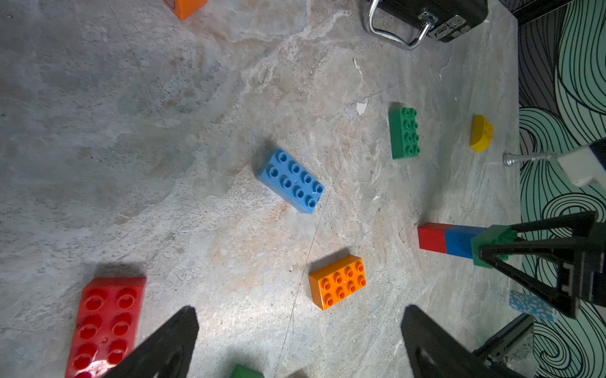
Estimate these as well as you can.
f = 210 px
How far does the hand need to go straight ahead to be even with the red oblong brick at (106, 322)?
25 mm.
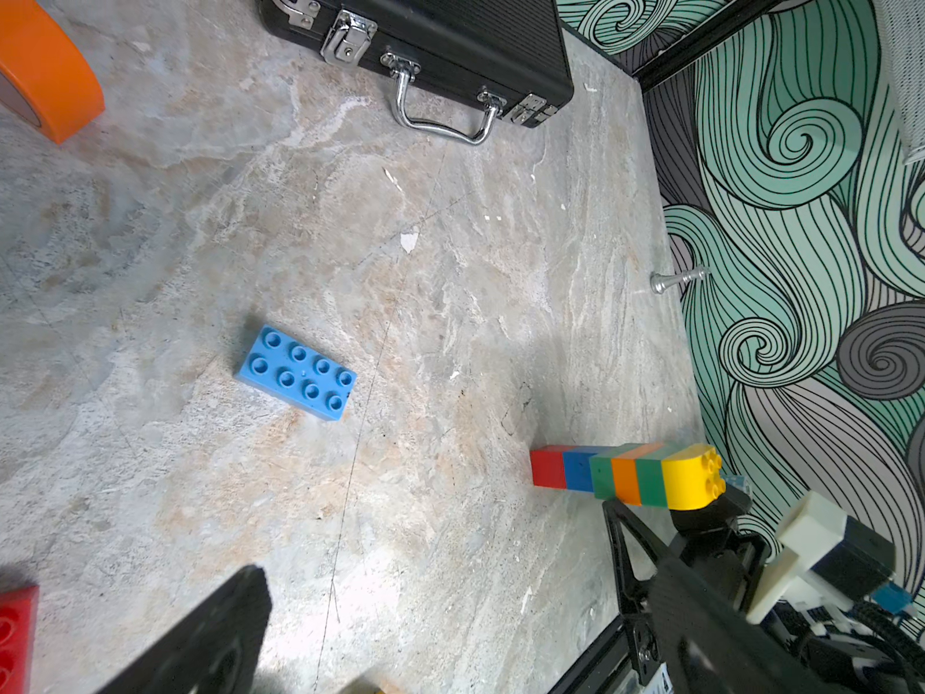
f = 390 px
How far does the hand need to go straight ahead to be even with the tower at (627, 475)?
163 mm.
